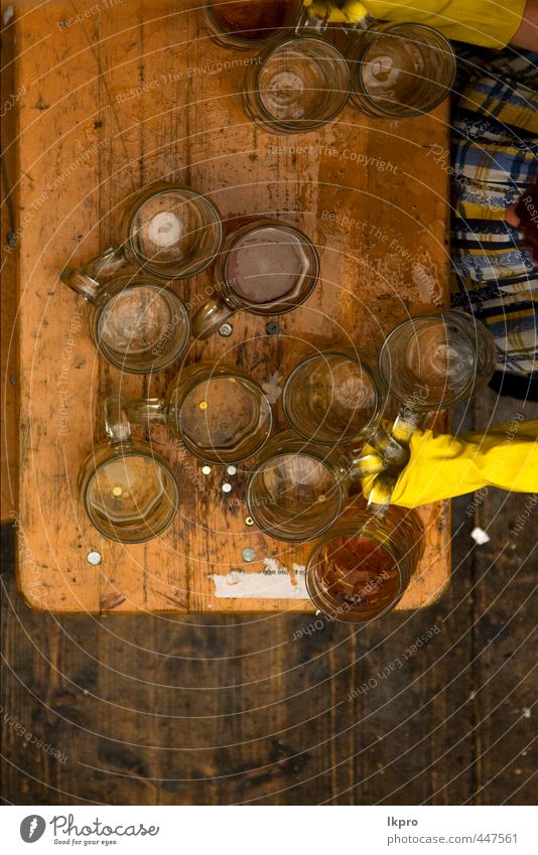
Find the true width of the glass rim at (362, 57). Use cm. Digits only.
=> 10.3
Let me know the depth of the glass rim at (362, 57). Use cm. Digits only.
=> 116.3
